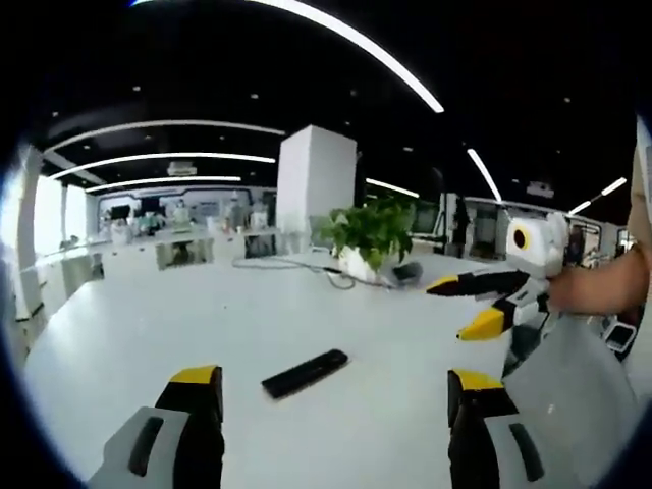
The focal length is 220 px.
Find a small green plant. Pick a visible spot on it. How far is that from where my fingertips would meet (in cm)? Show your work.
Where the fingertips would meet: pixel (333, 346), depth ~ 12.4 cm
Small green plant: pixel (374, 228), depth ~ 73.2 cm
Forward = object depth - fingertip depth = 73.2 - 12.4 = 60.8 cm
Right of the fingertips ~ 12.8 cm
Down from the fingertips ~ -16.8 cm
Total distance = sqrt(forward**2 + right**2 + down**2) = sqrt(60.8**2 + 12.8**2 + (-16.8)**2) = 64.4 cm
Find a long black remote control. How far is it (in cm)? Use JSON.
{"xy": [290, 381], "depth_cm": 27.0}
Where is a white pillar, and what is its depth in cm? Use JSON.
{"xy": [316, 183], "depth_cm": 326.8}
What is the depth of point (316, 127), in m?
3.026
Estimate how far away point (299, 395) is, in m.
0.255
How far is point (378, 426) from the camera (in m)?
0.205
